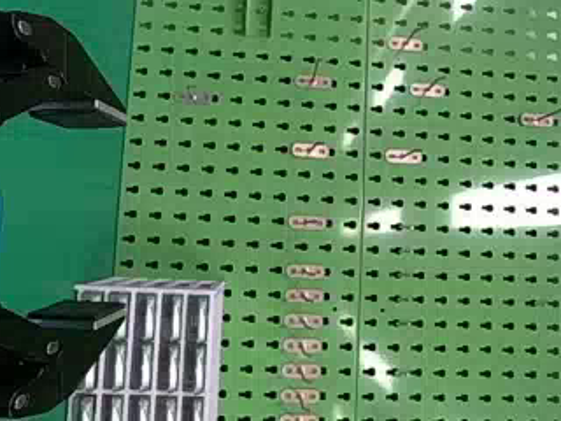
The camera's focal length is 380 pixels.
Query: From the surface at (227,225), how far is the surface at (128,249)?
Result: 201 millimeters
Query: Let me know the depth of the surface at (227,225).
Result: 773 millimeters
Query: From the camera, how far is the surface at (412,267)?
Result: 785 millimeters
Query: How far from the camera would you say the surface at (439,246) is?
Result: 791 millimeters
